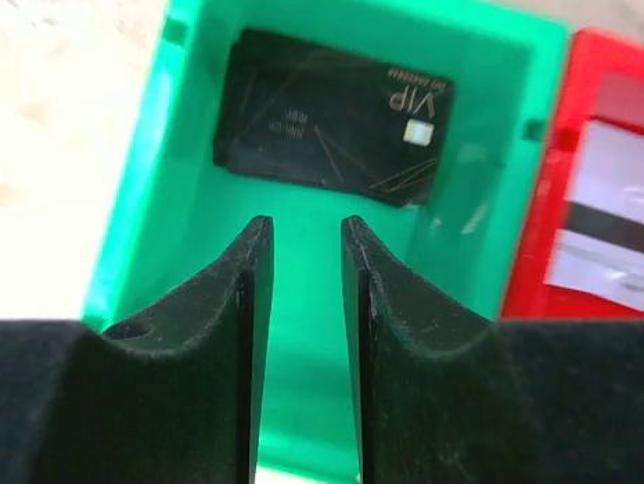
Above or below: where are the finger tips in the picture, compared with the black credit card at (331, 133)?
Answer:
below
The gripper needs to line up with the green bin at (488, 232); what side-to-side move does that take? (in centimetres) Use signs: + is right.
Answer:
5.5
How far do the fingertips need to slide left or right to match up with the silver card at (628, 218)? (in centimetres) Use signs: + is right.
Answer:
13.7
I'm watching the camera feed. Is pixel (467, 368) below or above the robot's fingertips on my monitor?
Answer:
below
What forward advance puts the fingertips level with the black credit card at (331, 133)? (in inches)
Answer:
2.9
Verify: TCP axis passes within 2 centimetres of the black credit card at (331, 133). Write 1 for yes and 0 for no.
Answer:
0
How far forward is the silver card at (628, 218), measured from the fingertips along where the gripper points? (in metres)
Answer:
0.047
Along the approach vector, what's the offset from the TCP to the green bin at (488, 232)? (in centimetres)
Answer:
0.7
